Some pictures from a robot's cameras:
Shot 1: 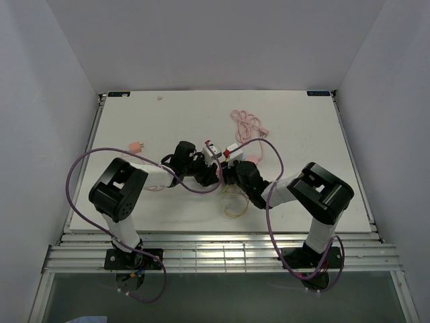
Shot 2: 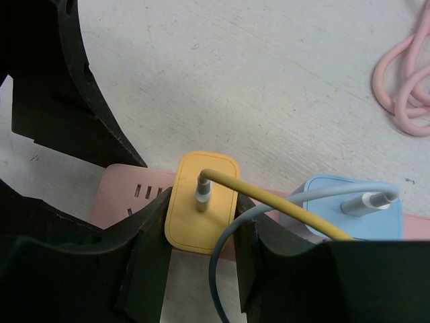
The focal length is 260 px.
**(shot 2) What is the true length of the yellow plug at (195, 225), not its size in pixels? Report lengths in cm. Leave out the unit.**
4.3

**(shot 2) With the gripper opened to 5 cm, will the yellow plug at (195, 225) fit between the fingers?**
yes

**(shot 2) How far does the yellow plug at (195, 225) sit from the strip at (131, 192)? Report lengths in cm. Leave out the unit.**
6.2

